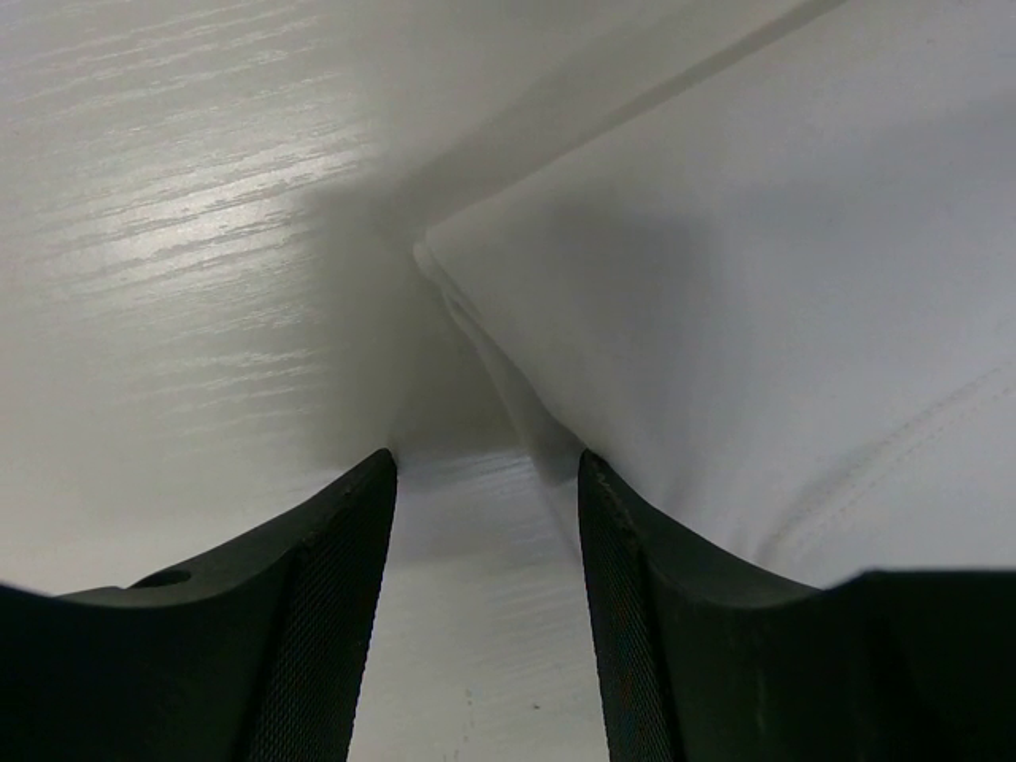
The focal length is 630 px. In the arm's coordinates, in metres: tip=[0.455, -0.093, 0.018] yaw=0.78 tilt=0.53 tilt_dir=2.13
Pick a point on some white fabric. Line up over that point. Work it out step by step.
White fabric: pixel (750, 294)
Where the gripper would land: (481, 448)
Gap right in the image: about 0.063 m
Gap up in the image: about 0.038 m
Image right, in the arm's axes = (cos(yaw), sin(yaw)) = (cos(0.78), sin(0.78)) = (0.711, 0.703)
Image up, in the arm's axes = (-sin(yaw), cos(yaw)) = (-0.703, 0.711)
Move = gap right * image right + gap up * image up = 0.063 * (0.711, 0.703) + 0.038 * (-0.703, 0.711) = (0.018, 0.071) m
New position = tip + move = (0.455, -0.093) + (0.018, 0.071) = (0.473, -0.022) m
Length of the move = sqrt(0.018^2 + 0.071^2) = 0.073 m
Lined up to begin with (within 0.02 m)? 0.073 >= 0.02, so no
